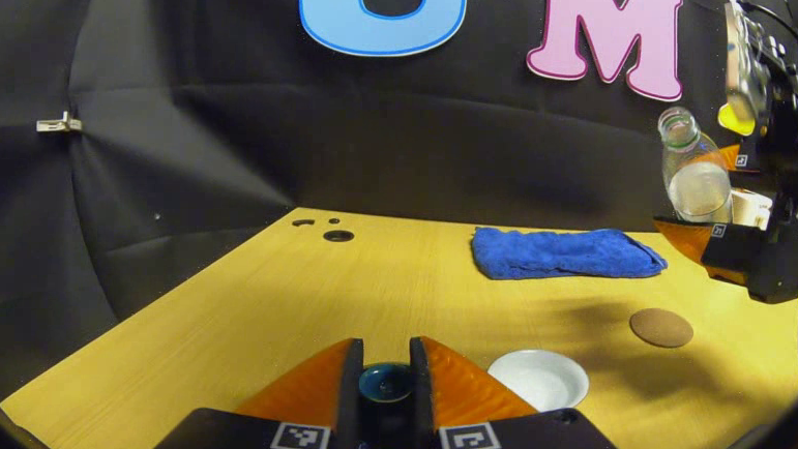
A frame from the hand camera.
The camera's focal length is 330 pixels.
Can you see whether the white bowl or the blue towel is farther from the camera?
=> That's the blue towel.
